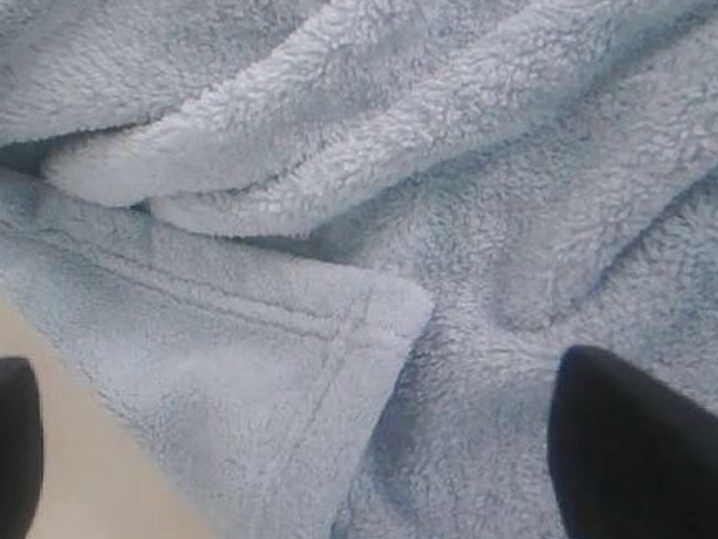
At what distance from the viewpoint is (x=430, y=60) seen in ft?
0.778

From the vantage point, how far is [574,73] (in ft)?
0.729

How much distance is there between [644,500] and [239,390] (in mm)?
160

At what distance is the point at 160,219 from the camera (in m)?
0.268

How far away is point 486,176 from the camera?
0.233 metres

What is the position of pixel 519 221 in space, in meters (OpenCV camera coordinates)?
(0.044, -0.013, 0.230)

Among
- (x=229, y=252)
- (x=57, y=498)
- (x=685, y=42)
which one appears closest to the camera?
(x=685, y=42)

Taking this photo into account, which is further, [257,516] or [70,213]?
[70,213]

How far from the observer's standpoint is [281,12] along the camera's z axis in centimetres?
22.1

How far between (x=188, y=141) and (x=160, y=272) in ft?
0.198

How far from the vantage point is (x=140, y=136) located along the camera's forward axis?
232mm

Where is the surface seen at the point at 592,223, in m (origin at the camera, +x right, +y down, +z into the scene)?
(0.062, -0.013, 0.222)

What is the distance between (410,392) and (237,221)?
0.239 ft

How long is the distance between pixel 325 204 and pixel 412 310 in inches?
1.57

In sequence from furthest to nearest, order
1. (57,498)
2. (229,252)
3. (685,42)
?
(57,498) → (229,252) → (685,42)

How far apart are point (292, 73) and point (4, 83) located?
0.287 feet

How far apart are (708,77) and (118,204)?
0.581 feet

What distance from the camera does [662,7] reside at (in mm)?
214

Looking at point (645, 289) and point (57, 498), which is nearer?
point (645, 289)

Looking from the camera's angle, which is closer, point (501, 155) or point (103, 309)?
point (501, 155)

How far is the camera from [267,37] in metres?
0.224

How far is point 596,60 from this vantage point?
22.0 centimetres

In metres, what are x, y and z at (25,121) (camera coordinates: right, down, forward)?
(-0.100, -0.044, 0.237)
